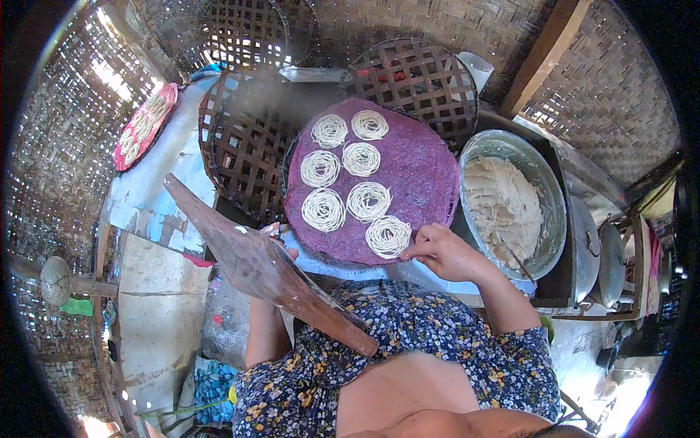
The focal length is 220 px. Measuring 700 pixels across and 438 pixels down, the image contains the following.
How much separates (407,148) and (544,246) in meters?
0.524

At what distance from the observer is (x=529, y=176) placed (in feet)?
1.849

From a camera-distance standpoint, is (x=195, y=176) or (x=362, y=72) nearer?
(x=195, y=176)

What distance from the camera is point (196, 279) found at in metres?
1.146

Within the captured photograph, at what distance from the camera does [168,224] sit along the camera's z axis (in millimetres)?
382

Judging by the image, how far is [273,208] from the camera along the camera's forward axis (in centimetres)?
48.2

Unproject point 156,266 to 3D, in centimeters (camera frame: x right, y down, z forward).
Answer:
(-95.9, 22.8, 77.8)

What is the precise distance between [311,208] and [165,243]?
13.85 inches

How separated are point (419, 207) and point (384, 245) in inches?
3.95

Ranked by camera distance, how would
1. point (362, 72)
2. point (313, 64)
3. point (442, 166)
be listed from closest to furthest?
point (442, 166) < point (362, 72) < point (313, 64)

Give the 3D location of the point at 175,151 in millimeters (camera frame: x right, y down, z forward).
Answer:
(-456, -180, 433)

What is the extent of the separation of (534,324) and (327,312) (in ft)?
1.074

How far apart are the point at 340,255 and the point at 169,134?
592 mm

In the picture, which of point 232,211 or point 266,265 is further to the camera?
point 232,211

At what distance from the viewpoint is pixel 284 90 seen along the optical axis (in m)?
0.517

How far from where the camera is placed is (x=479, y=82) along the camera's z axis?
47.3cm

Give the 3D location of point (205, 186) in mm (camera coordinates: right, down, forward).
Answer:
(-306, -72, 401)

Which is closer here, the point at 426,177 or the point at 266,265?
the point at 266,265

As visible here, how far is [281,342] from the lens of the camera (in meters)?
0.347

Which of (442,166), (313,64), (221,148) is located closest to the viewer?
(221,148)

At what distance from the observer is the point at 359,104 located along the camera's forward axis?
0.469 m

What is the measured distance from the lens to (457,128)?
553mm

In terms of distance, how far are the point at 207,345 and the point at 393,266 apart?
145.5 cm
